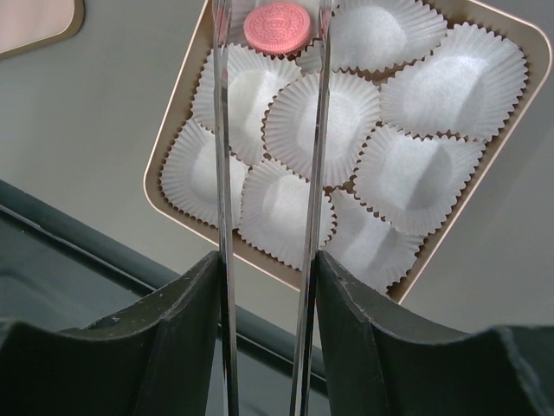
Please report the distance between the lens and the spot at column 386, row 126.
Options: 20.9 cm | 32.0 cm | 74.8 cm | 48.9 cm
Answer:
20.9 cm
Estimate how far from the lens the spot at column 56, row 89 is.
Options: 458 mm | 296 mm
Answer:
296 mm
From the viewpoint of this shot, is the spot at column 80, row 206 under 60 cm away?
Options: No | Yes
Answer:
Yes
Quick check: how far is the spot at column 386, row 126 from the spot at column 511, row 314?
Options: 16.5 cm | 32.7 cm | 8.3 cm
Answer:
16.5 cm
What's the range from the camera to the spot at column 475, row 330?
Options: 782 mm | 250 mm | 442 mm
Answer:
250 mm
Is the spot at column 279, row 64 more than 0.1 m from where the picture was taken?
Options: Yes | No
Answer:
Yes
